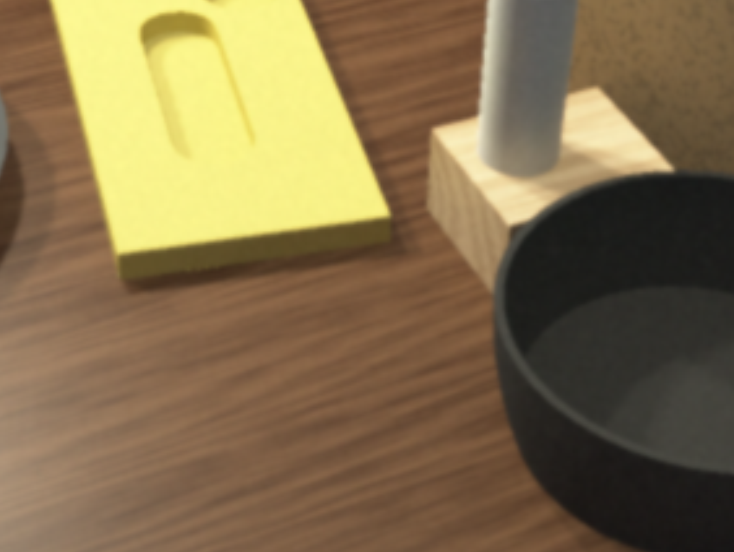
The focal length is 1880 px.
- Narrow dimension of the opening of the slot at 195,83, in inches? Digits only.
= 1
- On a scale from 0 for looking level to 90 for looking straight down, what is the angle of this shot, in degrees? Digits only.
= 41
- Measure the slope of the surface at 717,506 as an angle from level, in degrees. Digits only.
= 83
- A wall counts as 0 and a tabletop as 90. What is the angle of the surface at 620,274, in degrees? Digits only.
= 15
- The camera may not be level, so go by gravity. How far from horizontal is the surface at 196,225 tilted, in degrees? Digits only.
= 0
